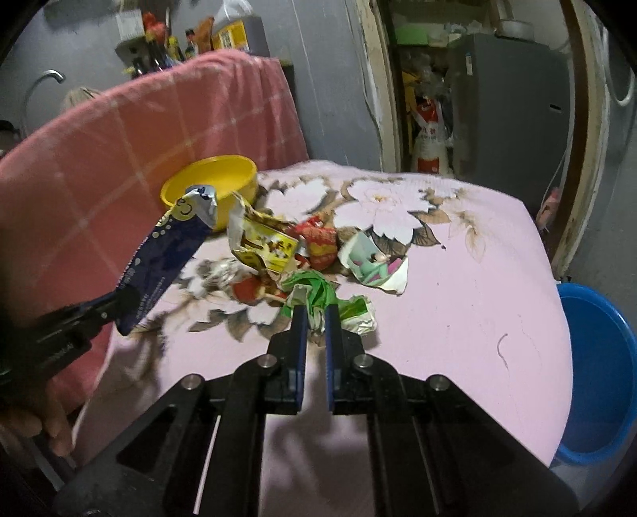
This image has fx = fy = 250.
depth reading for the spot at pixel 356,102 - 22 inches
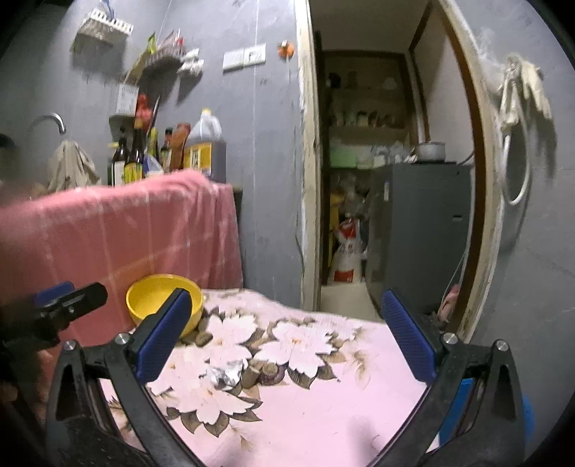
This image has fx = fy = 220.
depth reading for the spot at pixel 374,81 - 63 inches
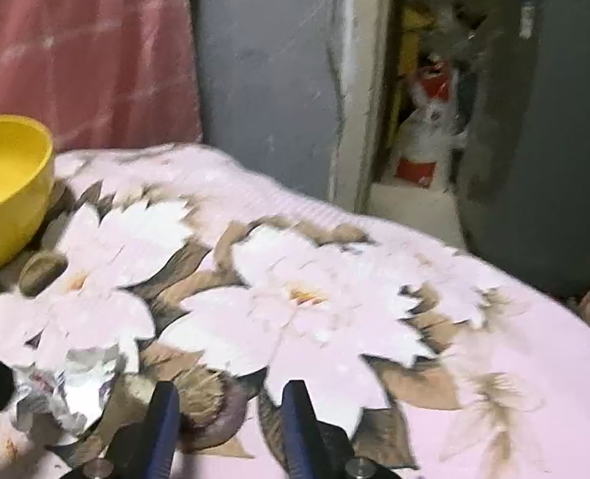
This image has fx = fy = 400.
depth reading for the spot at pixel 345,16 - 19 inches
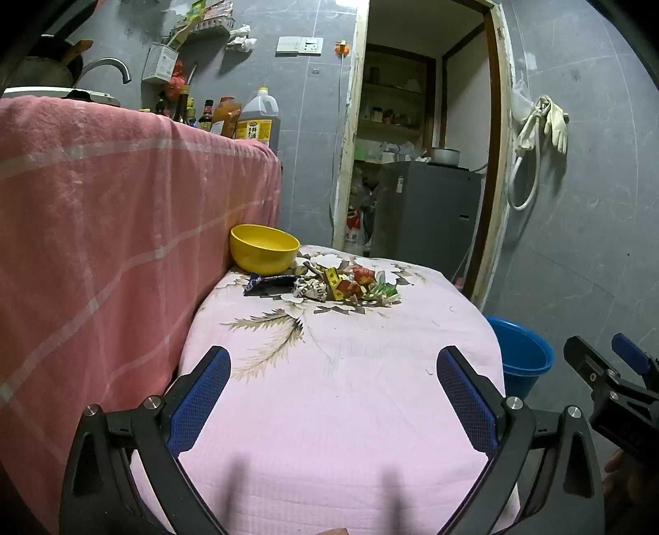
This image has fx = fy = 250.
depth reading for the spot at pixel 241,201 - 18 inches
